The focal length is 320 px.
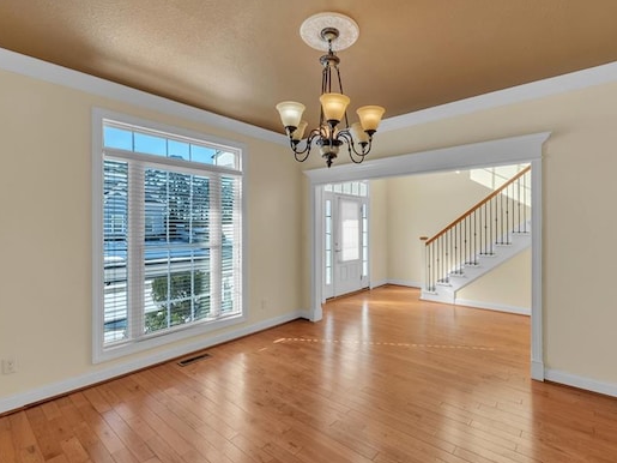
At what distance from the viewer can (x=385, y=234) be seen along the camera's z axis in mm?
7662

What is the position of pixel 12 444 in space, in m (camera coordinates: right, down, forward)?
(-1.92, 1.38, 2.28)

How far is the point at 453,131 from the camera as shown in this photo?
11.2ft

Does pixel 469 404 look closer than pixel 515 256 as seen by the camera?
Yes

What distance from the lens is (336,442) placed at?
2153 millimetres

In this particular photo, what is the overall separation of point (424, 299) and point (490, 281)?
1.21 m

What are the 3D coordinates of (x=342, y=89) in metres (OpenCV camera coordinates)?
(0.32, -1.33, 2.99)

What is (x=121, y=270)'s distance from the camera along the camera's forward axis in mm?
3268

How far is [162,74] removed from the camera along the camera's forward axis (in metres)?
2.92

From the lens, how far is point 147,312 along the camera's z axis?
3.44 metres

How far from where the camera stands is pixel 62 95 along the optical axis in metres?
2.88

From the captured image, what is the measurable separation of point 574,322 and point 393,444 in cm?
200

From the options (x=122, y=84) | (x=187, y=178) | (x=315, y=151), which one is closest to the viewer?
(x=122, y=84)

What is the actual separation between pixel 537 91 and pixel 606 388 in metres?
2.65

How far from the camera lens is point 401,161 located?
149 inches

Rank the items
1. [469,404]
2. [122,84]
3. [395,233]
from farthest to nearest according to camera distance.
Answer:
1. [395,233]
2. [122,84]
3. [469,404]

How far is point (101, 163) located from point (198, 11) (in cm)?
176

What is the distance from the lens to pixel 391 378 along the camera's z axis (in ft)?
9.87

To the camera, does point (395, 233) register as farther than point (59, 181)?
Yes

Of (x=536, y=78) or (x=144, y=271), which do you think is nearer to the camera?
(x=536, y=78)

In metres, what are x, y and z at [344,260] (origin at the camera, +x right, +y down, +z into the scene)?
(0.75, 0.59, 6.49)

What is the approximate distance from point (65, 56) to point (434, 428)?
12.9ft

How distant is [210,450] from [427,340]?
2795mm
